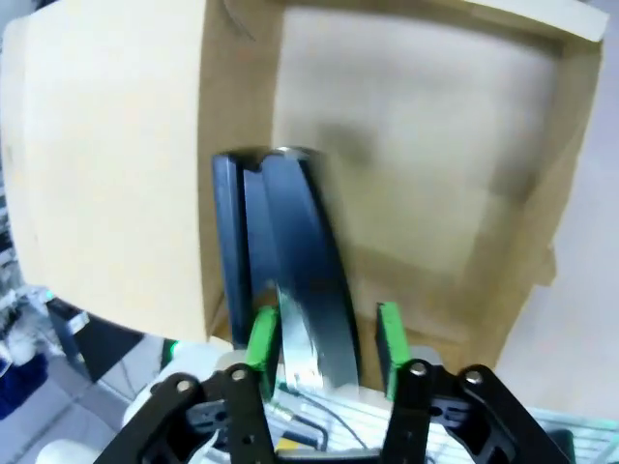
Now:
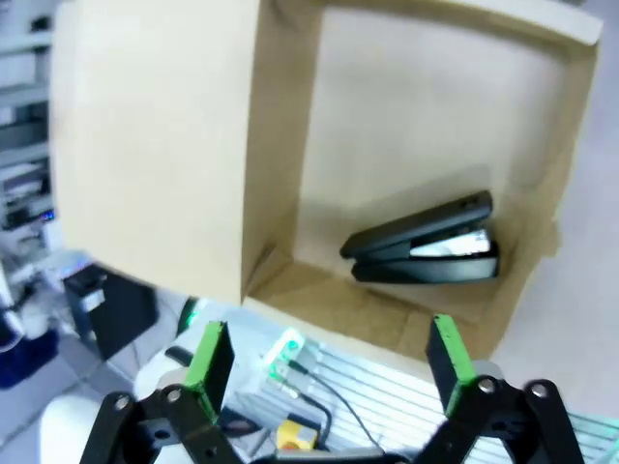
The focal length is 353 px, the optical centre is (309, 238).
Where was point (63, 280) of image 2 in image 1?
[46, 303]
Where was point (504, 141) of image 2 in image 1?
[496, 149]
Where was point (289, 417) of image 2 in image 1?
[285, 435]
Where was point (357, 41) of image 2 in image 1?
[325, 44]
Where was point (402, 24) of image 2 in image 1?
[376, 23]
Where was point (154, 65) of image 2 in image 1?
[98, 90]
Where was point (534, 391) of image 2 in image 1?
on the gripper
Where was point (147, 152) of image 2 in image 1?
[100, 188]
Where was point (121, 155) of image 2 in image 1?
[74, 191]
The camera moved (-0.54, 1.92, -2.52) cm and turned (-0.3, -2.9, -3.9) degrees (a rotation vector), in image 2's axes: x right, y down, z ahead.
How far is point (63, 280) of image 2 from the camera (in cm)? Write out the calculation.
Same point in image 1: (46, 303)
Lens distortion: too large to triangulate
Depth by eye ≈ 161.1 cm
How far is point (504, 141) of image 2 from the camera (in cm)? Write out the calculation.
Same point in image 1: (496, 149)
Lens distortion: too large to triangulate
Depth by eye ≈ 21.4 cm
